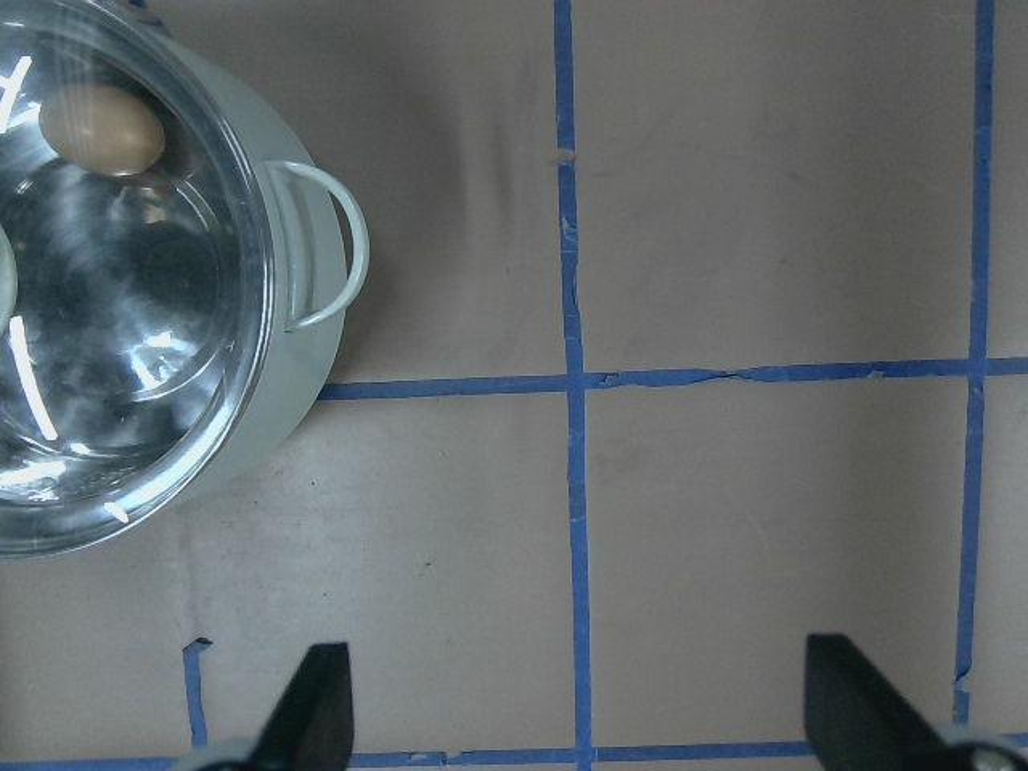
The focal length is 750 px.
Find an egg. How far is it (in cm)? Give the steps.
Position in the image: (98, 127)
Endpoints: (41, 111), (164, 147)
Apparent size = √((164 - 41)² + (147 - 111)²) = 128 px
True size ≈ 6.4 cm
Distance = focal length · true size / apparent size = 750 · 6.4 / 128 = 37.5 cm
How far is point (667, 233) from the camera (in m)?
0.430
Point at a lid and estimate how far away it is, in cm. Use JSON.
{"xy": [137, 256], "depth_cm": 39.8}
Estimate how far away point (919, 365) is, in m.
0.435
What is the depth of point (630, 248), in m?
0.431
